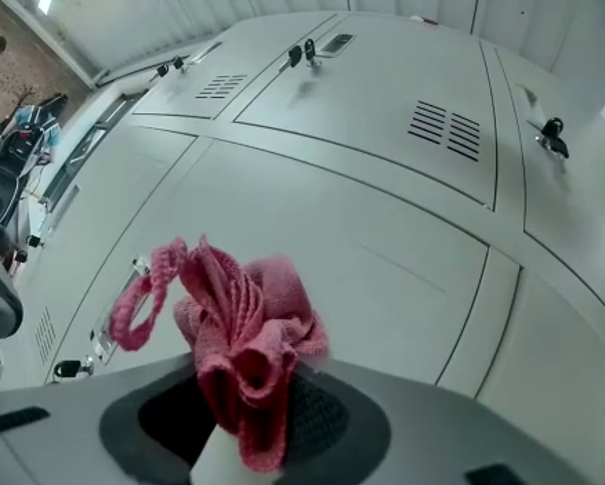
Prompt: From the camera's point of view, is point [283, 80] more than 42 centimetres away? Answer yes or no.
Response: No

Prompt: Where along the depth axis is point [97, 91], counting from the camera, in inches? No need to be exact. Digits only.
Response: 77

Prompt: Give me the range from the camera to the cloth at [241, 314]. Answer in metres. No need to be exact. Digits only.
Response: 0.09

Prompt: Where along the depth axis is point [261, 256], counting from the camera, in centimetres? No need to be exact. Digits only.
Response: 14

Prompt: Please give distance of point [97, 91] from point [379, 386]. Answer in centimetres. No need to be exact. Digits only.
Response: 458

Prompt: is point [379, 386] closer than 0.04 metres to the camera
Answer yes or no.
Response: No

